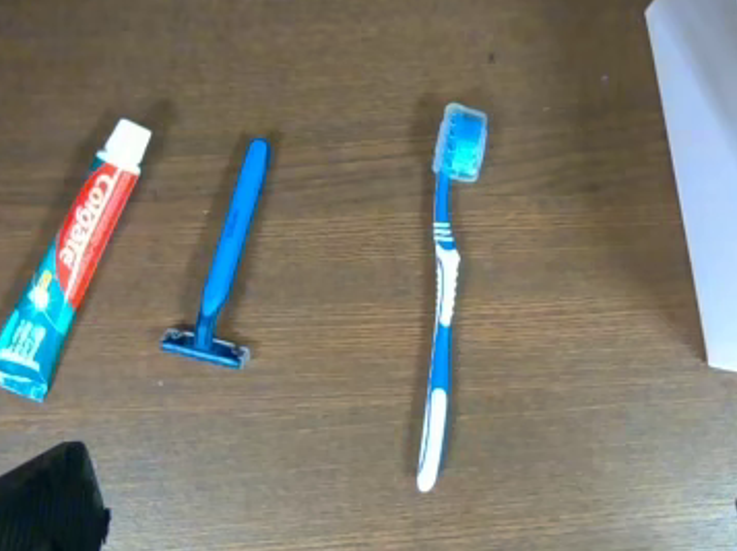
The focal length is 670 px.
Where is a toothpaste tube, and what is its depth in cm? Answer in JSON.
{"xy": [17, 364], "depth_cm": 32.0}
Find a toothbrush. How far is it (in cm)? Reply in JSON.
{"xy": [461, 141], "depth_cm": 33.3}
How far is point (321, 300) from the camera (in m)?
0.338
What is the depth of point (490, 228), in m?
0.343
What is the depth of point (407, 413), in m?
0.332
